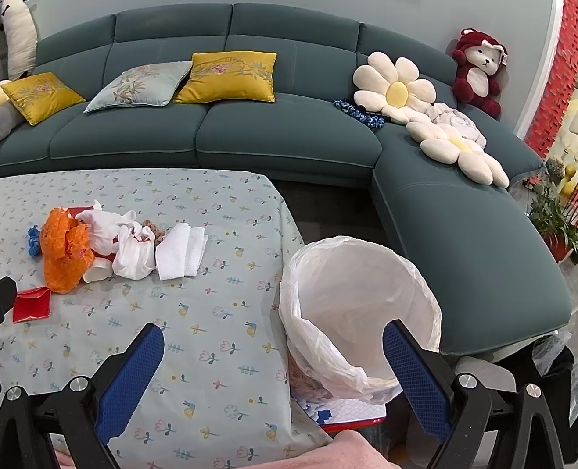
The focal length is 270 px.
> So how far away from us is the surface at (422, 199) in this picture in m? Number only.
0.739
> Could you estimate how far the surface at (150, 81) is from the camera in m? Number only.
0.917
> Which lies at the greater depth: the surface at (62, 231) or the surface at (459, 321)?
surface at (459, 321)
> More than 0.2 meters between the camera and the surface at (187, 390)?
Yes
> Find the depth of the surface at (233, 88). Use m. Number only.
0.987
